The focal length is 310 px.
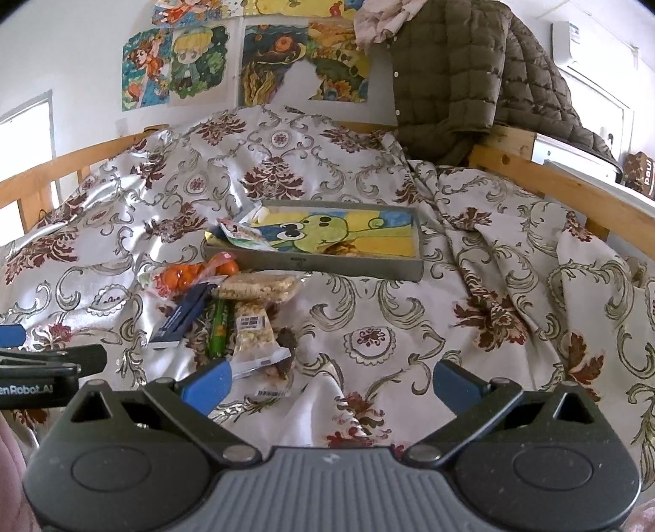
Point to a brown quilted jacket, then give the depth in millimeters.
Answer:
(464,79), 692 millimeters

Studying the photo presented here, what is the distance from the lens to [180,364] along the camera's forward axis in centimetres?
28.4

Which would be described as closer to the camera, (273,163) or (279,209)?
(279,209)

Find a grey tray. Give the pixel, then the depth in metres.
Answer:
[350,267], 0.449 metres

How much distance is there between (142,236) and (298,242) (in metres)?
0.311

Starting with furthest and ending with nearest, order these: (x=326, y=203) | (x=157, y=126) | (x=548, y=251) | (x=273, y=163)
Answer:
(x=157, y=126) > (x=273, y=163) > (x=326, y=203) > (x=548, y=251)

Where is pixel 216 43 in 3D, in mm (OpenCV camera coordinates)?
(-457, -925, 1002)

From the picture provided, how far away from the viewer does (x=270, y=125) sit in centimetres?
87.1

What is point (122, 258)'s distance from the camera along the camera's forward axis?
1.482 feet

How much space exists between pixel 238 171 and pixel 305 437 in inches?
26.92

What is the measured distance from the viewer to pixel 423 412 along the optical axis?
0.823 feet

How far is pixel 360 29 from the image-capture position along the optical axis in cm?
96.6

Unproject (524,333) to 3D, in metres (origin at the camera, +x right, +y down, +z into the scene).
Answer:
(0.218, 0.072, 0.294)

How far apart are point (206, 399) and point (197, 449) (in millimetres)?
51

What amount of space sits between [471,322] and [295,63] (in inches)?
47.05

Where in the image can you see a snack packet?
(243, 236)

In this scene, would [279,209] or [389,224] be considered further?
[279,209]

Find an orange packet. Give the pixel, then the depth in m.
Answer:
[192, 272], 0.425 m

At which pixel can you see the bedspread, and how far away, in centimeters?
(477, 322), 35.3 centimeters

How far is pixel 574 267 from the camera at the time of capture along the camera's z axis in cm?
31.2

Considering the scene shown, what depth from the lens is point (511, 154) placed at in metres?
0.618

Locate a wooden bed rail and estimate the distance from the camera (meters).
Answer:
[584, 194], 0.407 meters

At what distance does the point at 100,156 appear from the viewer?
2.420 ft
